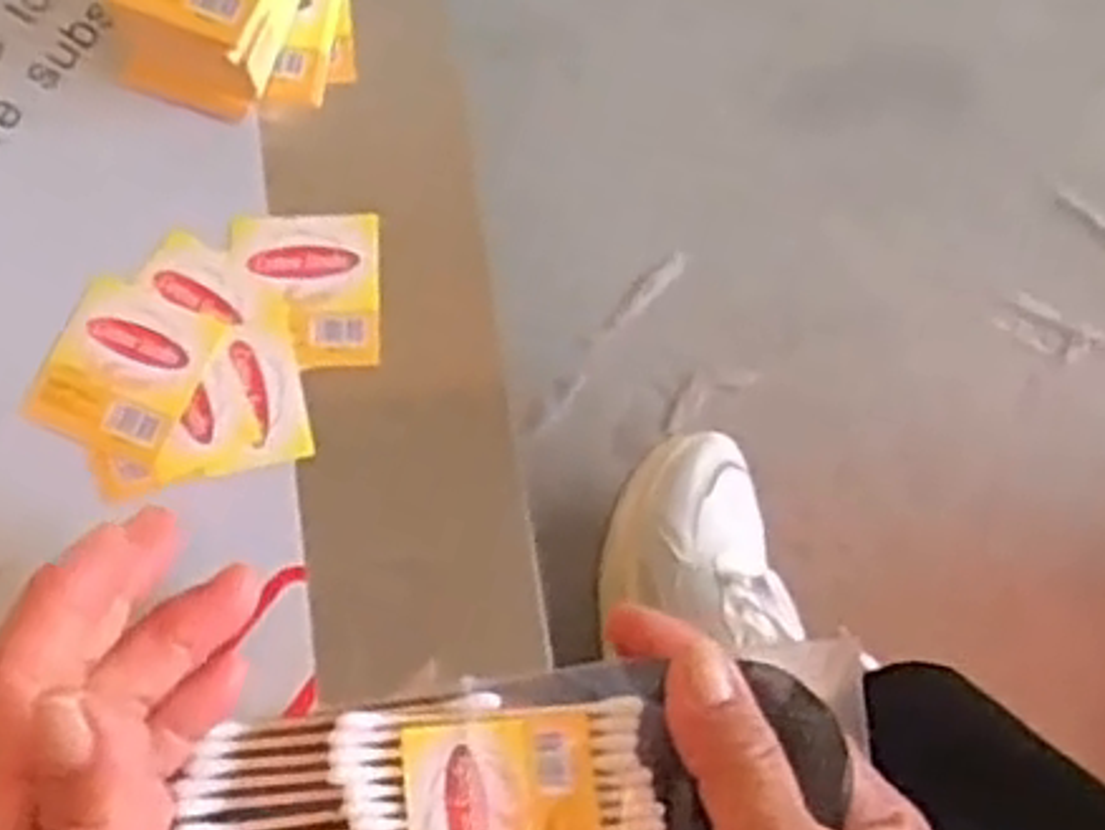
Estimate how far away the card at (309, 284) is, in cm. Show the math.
Edge pixels: (306, 215), (306, 370)
True size ~ 4.1 cm
Apparent size = 370 - 215 = 155 px
Focal length ~ 1450 px
Depth = focal length * true size / apparent size = 1450 * 4.1 / 155 = 38.4 cm
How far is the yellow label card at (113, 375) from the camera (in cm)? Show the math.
Edge pixels: (157, 299), (86, 448)
True size ~ 4.3 cm
Apparent size = sqrt((157 - 86)**2 + (448 - 299)**2) = 165 px
Depth = focal length * true size / apparent size = 1450 * 4.3 / 165 = 37.8 cm
